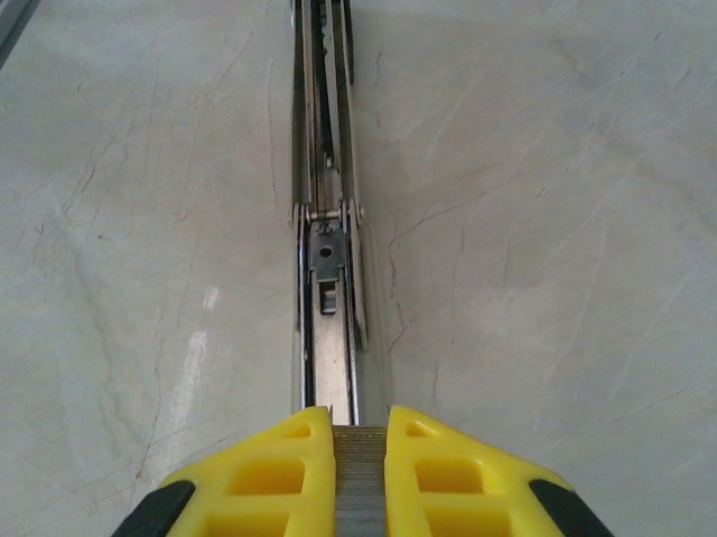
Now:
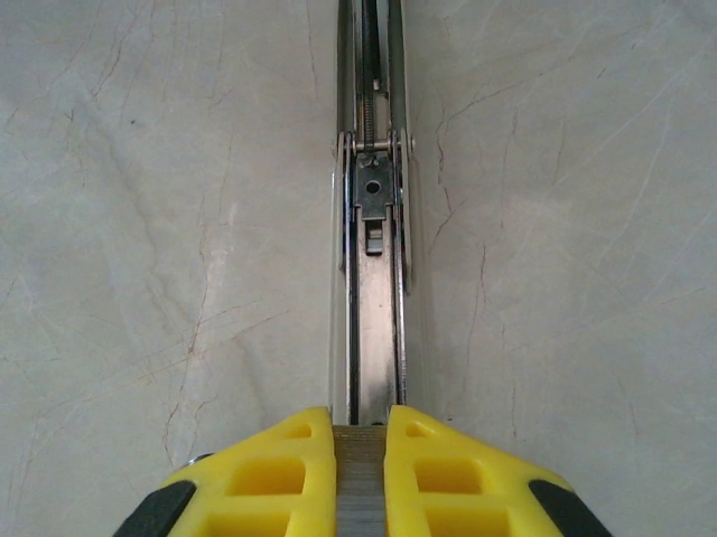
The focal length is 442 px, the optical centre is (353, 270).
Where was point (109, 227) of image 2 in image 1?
[66, 342]
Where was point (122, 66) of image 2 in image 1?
[95, 183]
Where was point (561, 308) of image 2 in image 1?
[514, 426]
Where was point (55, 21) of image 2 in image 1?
[37, 142]
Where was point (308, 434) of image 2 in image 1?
on the gripper
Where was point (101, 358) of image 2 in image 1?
[42, 486]
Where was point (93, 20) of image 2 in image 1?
[72, 141]
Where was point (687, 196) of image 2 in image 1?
[627, 310]
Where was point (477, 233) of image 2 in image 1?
[429, 348]
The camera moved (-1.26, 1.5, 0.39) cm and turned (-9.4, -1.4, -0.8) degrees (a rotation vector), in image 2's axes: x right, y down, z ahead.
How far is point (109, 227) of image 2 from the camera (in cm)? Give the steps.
Match in image 1: (66, 342)
Lens distortion: small
Without the rotation = (66, 342) rotated by (9.4, 1.4, 0.8) degrees = (84, 265)
Disparity in y = 265 - 227 = 38 px
Pixels from centre = 265 - 270 = -5 px
Depth = (focal length * move down - pixels from centre * move ahead) / disparity = (442 * 1.5 - (-5) * 0.39) / 38 = (663 - (-1.95)) / 38 = 664.95 / 38 = 17.5 cm
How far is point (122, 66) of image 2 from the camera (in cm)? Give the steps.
Match in image 1: (95, 183)
Lens distortion: small
Without the rotation = (95, 183) rotated by (9.4, 1.4, 0.8) degrees = (99, 103)
Disparity in y = 103 - 66 = 37 px
Pixels from centre = 103 - 270 = -167 px
Depth = (focal length * move down - pixels from centre * move ahead) / disparity = (442 * 1.5 - (-167) * 0.39) / 37 = (663 - (-65.13)) / 37 = 728.13 / 37 = 19.7 cm
